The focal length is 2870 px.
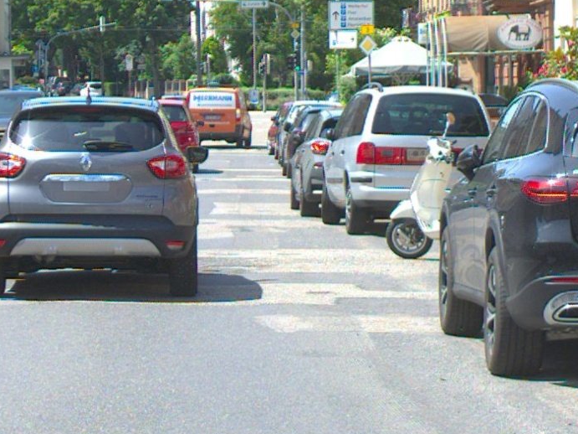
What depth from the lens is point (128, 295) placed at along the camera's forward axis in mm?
22609

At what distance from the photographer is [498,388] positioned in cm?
1567

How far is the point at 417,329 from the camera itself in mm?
19412

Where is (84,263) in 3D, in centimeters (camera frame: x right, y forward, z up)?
(-156, 2180, -35)

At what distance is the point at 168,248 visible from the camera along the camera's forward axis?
21502 mm

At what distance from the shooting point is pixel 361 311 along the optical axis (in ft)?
69.9

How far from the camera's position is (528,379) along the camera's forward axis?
52.2ft

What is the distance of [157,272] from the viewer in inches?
881

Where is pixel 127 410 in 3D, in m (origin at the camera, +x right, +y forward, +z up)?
(-0.82, 14.54, -0.97)

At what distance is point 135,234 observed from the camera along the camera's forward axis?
847 inches

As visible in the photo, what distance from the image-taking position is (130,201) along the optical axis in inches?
850
